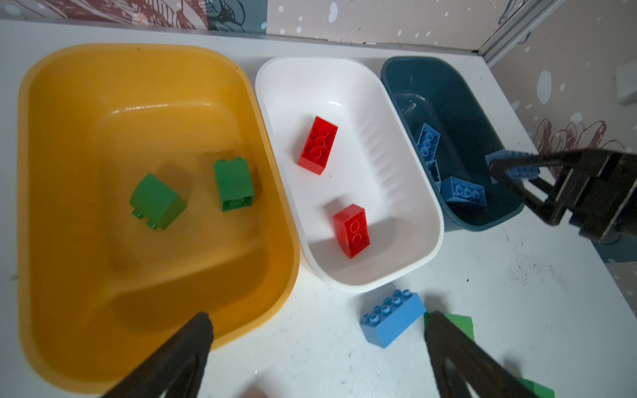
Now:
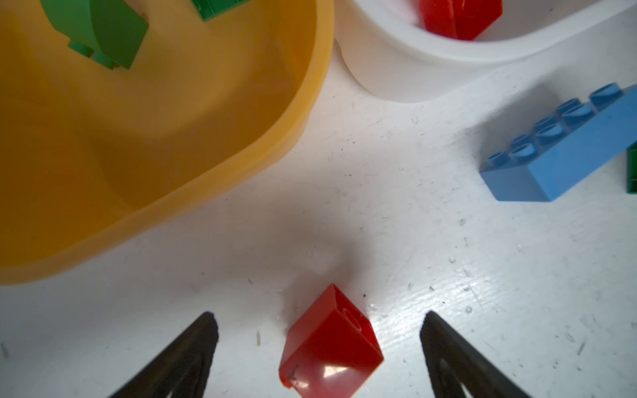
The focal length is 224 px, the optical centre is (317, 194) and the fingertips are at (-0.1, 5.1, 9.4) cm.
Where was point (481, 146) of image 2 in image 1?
[361, 307]
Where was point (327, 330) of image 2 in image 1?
out of view
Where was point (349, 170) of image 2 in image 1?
[290, 314]
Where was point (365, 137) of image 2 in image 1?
[302, 294]
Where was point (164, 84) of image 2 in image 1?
[185, 243]
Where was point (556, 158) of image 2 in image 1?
[387, 324]
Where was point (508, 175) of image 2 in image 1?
[369, 330]
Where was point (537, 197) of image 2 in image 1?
[380, 345]
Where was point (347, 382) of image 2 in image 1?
out of view
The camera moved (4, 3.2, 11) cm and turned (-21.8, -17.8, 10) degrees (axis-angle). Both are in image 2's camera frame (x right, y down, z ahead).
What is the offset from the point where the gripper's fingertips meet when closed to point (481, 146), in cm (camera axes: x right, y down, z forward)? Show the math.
Same point in image 1: (361, 307)
Lens distortion: small, but non-square pixels can throw off triangulation
Depth by eye ~ 13.3 cm
Right of the camera ~ 9.8 cm
Down from the camera ~ -2.7 cm
From the fingertips = (right, down, depth) - fingertips = (9.8, -2.7, 13.3) - (-0.1, 5.1, 9.4) = (9.9, -7.8, 3.9) cm
Between the fingers? no
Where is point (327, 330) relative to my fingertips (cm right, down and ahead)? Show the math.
Same point in image 1: out of view, so can't triangulate
Depth by eye ~ 10.3 cm
Right of the camera ~ 0.5 cm
Down from the camera ~ 5.9 cm
From the fingertips = (right, down, depth) - fingertips = (0.5, 5.9, 10.3) - (-0.1, 5.1, 9.4) = (0.6, 0.8, 0.9) cm
Between the fingers? maybe
